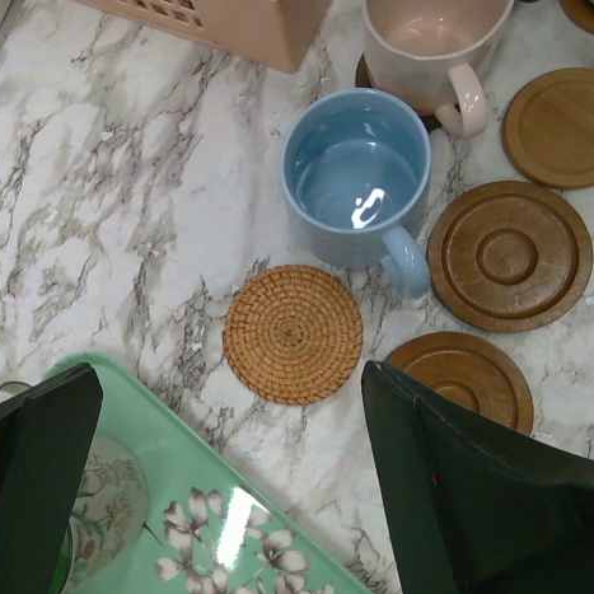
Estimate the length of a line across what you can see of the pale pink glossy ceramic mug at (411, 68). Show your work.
True size ~ 7.3 cm
Opposite edges: (369, 68), (486, 68)
Size in the image = 486 - 369 = 117 px
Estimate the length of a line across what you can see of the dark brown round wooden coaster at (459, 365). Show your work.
True size ~ 9.1 cm
Opposite edges: (410, 341), (531, 402)
Size in the image = sqrt((531 - 410)**2 + (402 - 341)**2) = 136 px
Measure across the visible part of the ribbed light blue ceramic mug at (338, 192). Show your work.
True size ~ 8.3 cm
Opposite edges: (285, 192), (426, 194)
Size in the image = sqrt((426 - 285)**2 + (194 - 192)**2) = 141 px
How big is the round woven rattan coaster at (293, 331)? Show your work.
True size ~ 10.6 cm
Opposite edges: (293, 266), (293, 405)
Size in the image = 405 - 266 = 139 px
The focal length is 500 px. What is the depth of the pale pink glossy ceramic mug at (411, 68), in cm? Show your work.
Distance = focal length * true size / size in the image = 500 * 7.3 / 117 = 31.2 cm
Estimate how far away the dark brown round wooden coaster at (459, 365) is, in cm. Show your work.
Distance = focal length * true size / size in the image = 500 * 9.1 / 136 = 33.5 cm
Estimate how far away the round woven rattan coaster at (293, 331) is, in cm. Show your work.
Distance = focal length * true size / size in the image = 500 * 10.6 / 139 = 38.1 cm
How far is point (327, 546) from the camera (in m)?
0.368
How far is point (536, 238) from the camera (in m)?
0.351
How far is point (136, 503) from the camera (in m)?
0.372
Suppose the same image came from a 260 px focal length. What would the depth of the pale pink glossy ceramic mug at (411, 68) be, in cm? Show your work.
Distance = focal length * true size / size in the image = 260 * 7.3 / 117 = 16.2 cm
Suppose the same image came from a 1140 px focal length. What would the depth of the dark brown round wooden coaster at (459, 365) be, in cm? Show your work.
Distance = focal length * true size / size in the image = 1140 * 9.1 / 136 = 76.3 cm
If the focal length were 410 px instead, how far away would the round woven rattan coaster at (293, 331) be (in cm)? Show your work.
Distance = focal length * true size / size in the image = 410 * 10.6 / 139 = 31.3 cm
